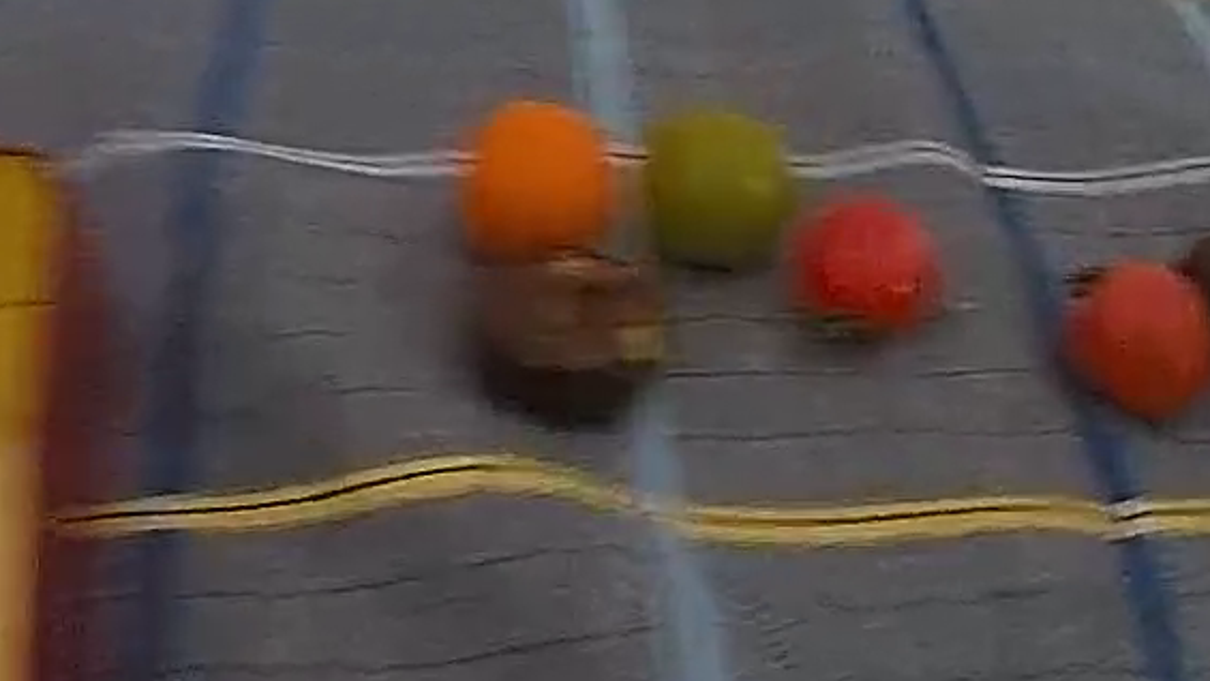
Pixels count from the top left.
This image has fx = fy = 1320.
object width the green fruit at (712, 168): 3.2 cm
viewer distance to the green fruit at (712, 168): 28.3 cm
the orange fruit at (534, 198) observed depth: 28.7 cm
